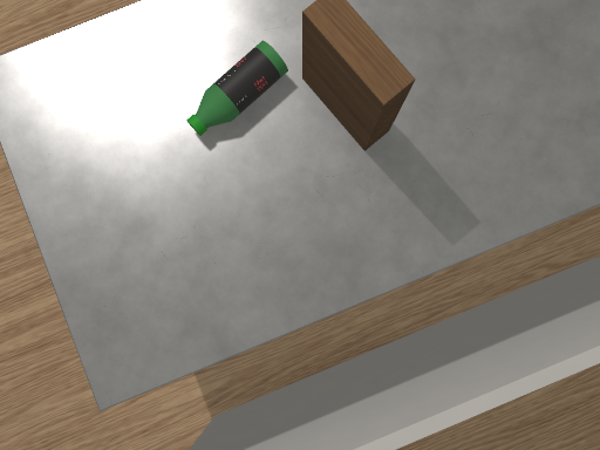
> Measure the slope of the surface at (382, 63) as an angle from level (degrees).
0 degrees.
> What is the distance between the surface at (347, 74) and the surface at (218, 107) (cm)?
23.3 cm.
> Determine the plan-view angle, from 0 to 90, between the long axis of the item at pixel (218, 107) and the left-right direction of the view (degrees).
43 degrees.
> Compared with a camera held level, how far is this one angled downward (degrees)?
84 degrees.
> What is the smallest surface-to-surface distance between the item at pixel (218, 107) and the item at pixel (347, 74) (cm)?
2.0 cm.
